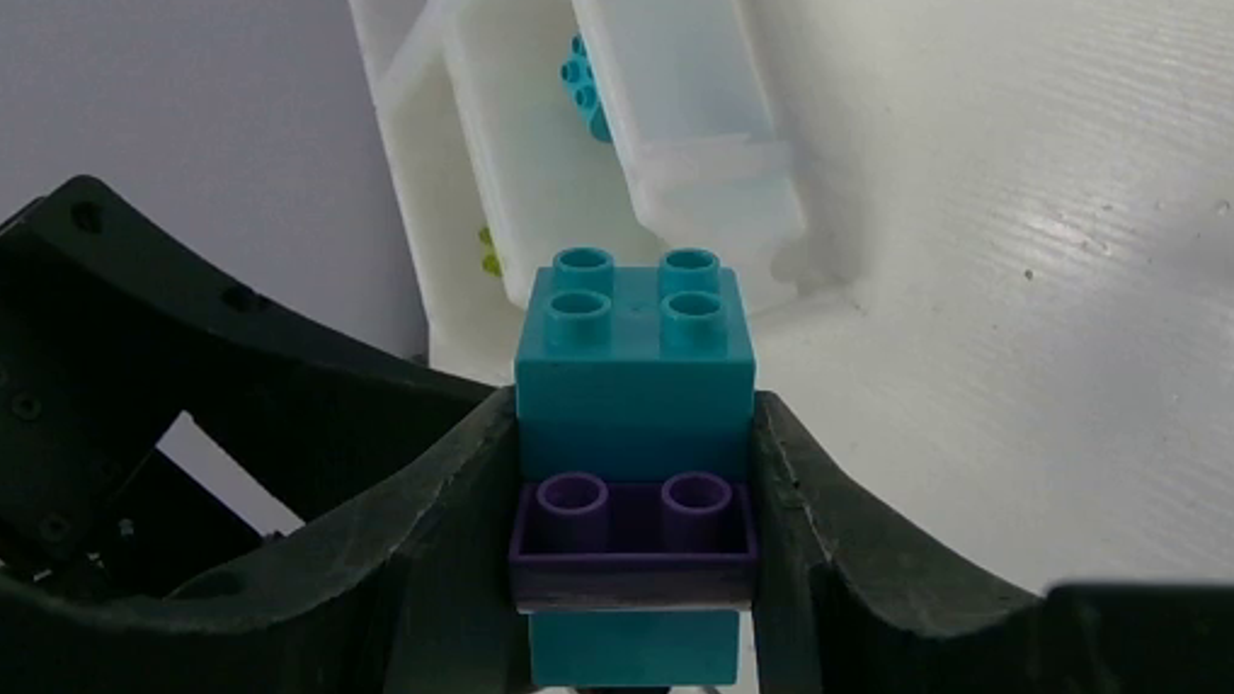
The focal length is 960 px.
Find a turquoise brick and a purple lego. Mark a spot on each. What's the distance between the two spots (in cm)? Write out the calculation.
Turquoise brick: pixel (583, 649), depth ≈ 13.8 cm
Purple lego: pixel (597, 544), depth ≈ 12.2 cm
Difference in the image plane ≈ 2.0 cm
Depth difference = 13.8 - 12.2 = 1.6 cm
Total distance = √(difference in the image plane² + depth difference²) = √(2.0² + 1.6²) = 2.6 cm
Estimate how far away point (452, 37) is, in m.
0.437
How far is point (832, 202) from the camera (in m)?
0.365
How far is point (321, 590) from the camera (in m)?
0.072
